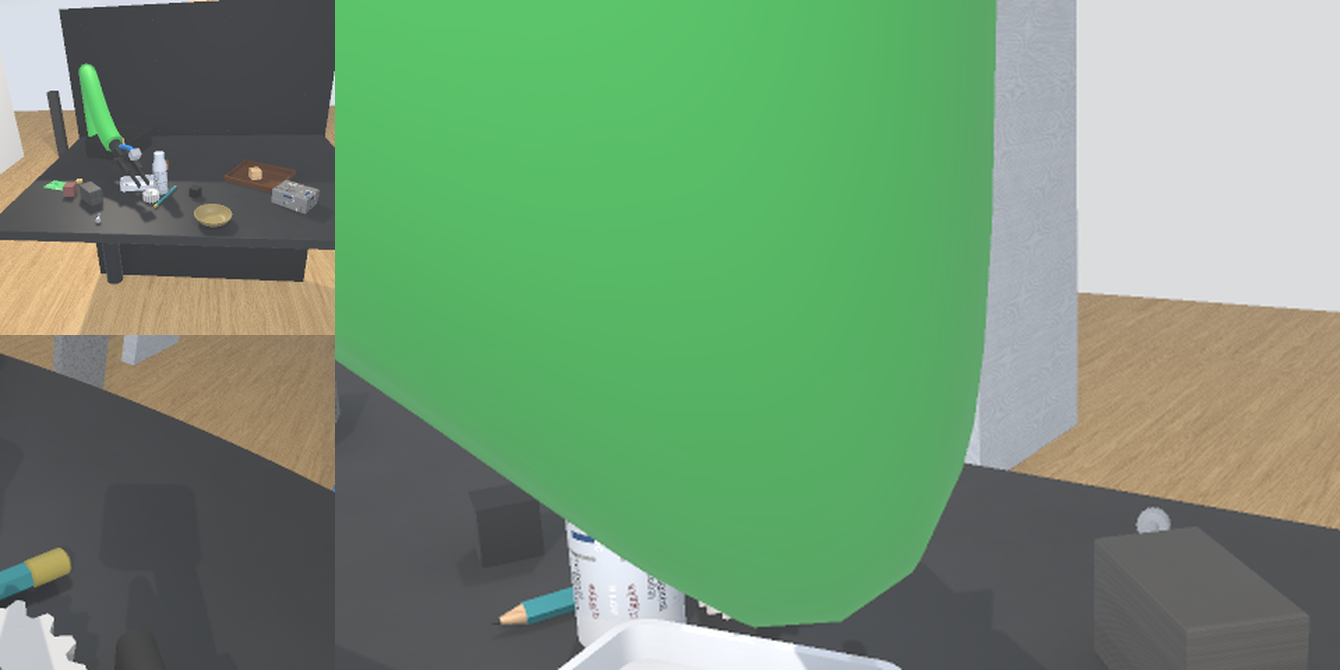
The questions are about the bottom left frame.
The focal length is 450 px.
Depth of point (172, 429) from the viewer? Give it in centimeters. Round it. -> Its depth is about 24 centimeters.
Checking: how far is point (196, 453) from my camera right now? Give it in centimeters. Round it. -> 23 centimeters or so.
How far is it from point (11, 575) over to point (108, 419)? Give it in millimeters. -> It's about 125 millimeters.
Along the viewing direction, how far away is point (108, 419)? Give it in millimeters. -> The camera is 239 millimeters from point (108, 419).
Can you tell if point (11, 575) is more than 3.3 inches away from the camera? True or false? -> True.
